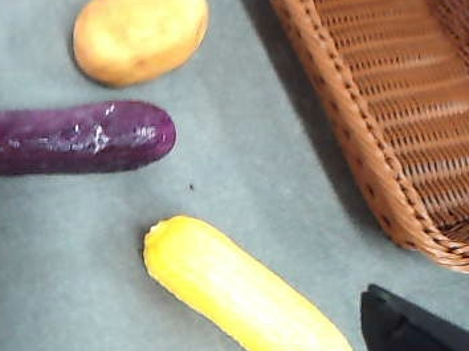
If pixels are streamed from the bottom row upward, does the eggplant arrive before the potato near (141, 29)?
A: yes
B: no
A
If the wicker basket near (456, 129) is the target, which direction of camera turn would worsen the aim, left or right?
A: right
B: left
B
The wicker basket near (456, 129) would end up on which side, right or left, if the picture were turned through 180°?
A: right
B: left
B
